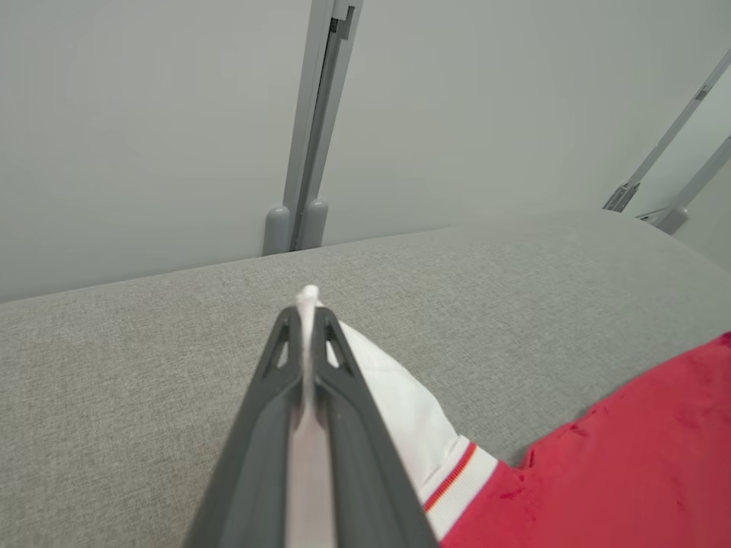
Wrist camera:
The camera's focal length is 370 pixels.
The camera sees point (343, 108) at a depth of 52.5 cm.
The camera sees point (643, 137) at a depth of 97.8 cm.
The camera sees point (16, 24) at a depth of 27.4 cm.
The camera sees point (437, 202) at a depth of 76.7 cm.
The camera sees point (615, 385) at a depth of 26.5 cm.
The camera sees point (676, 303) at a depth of 39.9 cm.
